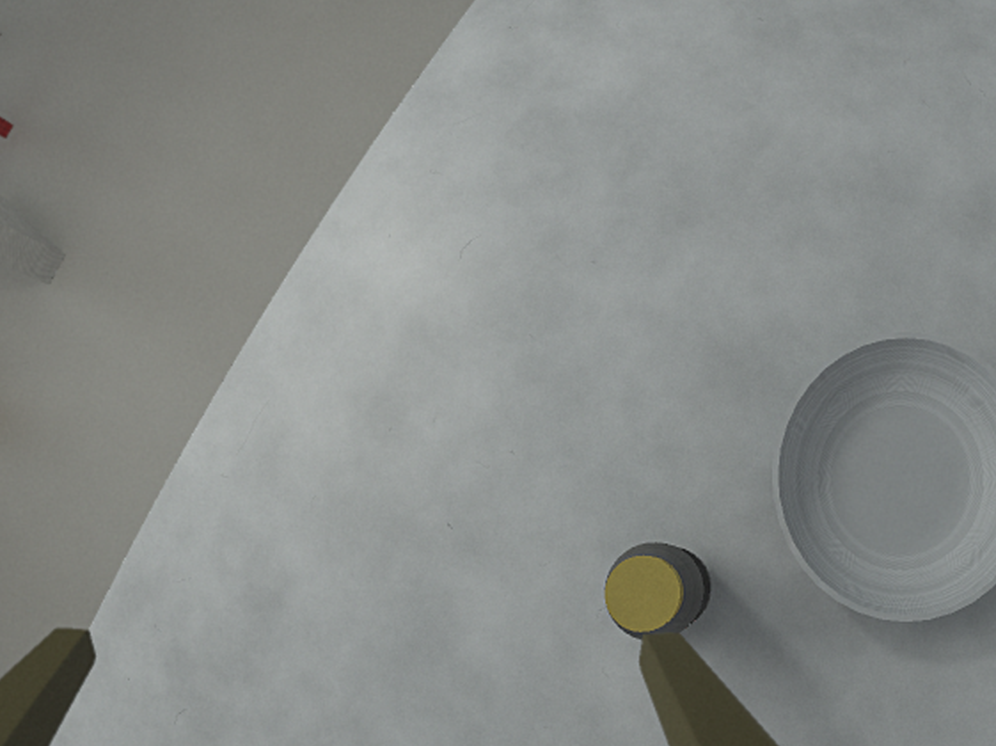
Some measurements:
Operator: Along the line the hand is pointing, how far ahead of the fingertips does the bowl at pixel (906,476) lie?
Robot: 20.1 cm
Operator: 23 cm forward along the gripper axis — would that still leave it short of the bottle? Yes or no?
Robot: No
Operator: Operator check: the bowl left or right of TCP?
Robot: Right
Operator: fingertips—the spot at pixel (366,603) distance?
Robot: 34.2 cm
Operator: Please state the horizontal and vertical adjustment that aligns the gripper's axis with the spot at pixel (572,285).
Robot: Right 9.5 cm, up 0.6 cm
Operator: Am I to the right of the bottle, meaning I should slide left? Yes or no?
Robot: No
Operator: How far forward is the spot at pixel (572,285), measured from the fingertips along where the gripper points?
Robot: 33.4 cm
